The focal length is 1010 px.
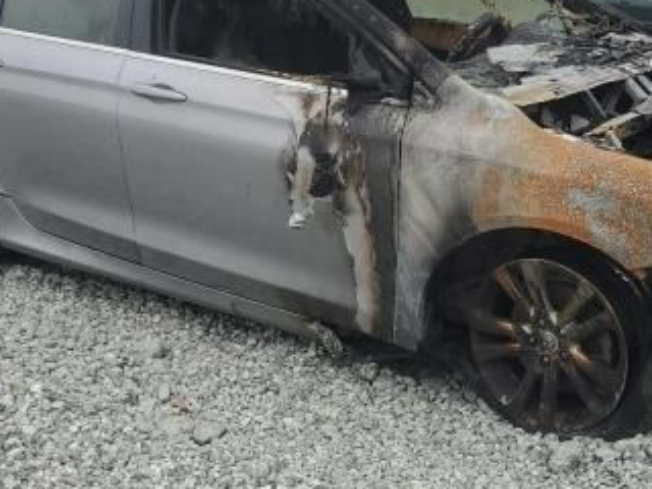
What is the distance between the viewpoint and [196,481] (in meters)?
3.12

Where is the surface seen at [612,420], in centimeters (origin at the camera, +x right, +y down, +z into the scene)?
(91, 56, 318)

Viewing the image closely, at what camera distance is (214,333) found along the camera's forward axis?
4.13m

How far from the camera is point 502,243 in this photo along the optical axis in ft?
10.6

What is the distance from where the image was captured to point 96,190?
4.05 m

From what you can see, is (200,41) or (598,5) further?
(598,5)

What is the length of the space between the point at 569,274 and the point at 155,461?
142 cm

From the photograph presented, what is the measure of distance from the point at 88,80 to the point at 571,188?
1967 mm

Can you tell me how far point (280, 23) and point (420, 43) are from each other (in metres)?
0.50

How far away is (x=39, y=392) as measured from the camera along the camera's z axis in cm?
369

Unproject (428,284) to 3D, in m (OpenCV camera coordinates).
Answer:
(0.34, 0.13, 3.32)

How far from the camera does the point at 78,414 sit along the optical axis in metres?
3.54

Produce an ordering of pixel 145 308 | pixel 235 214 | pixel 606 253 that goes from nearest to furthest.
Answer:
pixel 606 253 < pixel 235 214 < pixel 145 308

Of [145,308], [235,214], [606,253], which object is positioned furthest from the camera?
[145,308]

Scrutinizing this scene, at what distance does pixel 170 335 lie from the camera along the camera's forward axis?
4.12m

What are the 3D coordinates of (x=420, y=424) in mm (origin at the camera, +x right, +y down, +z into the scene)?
(320, 604, 3411)

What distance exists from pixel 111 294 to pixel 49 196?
54 centimetres

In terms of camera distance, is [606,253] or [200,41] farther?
[200,41]

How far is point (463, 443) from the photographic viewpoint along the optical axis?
3.28 meters

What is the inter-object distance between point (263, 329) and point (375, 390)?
0.68 metres

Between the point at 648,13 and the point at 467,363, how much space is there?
12844 millimetres

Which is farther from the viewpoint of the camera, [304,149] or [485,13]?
[485,13]

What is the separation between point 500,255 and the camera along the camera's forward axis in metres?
3.24
